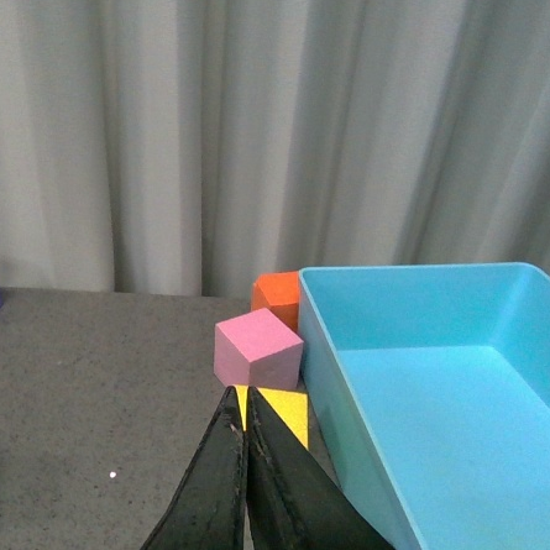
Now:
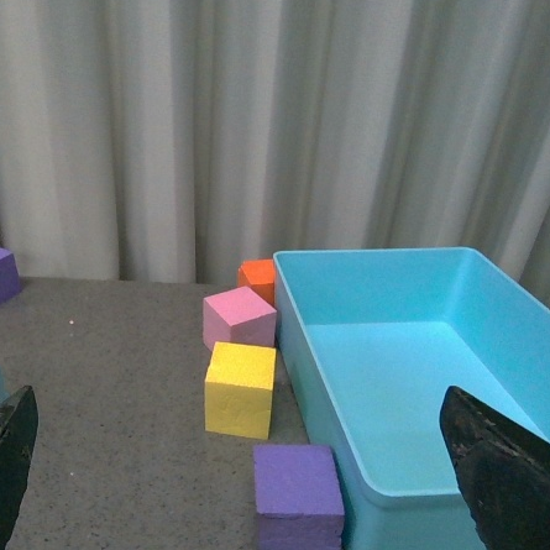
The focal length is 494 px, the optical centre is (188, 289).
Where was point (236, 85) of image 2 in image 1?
[253, 68]
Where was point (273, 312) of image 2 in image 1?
[299, 342]
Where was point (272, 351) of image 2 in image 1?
[303, 398]
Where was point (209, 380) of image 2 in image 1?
hidden
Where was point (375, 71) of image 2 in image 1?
[420, 51]
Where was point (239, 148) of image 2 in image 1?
[254, 142]
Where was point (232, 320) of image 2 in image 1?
[252, 355]
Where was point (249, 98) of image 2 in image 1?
[268, 83]
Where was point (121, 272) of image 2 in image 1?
[117, 282]
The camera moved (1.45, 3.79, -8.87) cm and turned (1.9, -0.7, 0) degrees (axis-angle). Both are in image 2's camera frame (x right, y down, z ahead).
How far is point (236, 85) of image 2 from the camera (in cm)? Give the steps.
Same point in image 1: (253, 68)
Lens distortion: small
Without the rotation = (253, 68) rotated by (-1.9, 0.7, 0) degrees = (258, 87)
Parallax in x = 258 - 236 = 22 px
Pixels from centre = 258 - 188 = 70 px
Depth = (focal length × move right - pixels from centre × move ahead) / parallax = (494 × 1.45 - 70 × (-8.87)) / 22 = (716.3 - (-620.9)) / 22 = 1337.2 / 22 = 60.8 cm
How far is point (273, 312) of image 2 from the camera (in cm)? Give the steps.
Same point in image 1: (299, 342)
Lens distortion: small
Without the rotation = (299, 342) rotated by (-1.9, 0.7, 0) degrees = (306, 359)
Parallax in y = 359 - 312 = 47 px
Pixels from centre = 359 - 289 = 70 px
Depth = (focal length × move down - pixels from centre × move ahead) / parallax = (494 × 3.79 - 70 × (-8.87)) / 47 = (1872.26 - (-620.9)) / 47 = 2493.16 / 47 = 53.0 cm
